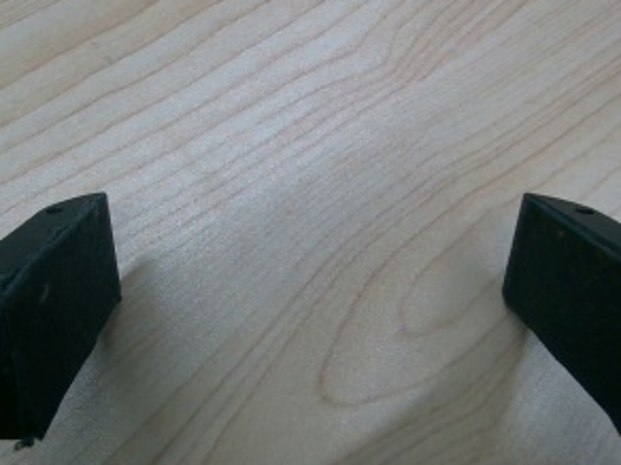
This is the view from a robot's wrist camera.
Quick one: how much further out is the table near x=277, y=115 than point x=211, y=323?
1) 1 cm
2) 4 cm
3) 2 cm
3
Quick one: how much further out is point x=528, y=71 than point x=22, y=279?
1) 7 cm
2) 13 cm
1
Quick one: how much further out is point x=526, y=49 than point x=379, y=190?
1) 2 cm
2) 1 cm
1
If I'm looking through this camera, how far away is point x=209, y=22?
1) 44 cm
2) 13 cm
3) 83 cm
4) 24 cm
2
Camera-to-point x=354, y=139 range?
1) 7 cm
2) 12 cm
2
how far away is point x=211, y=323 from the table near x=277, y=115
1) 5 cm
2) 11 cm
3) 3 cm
1
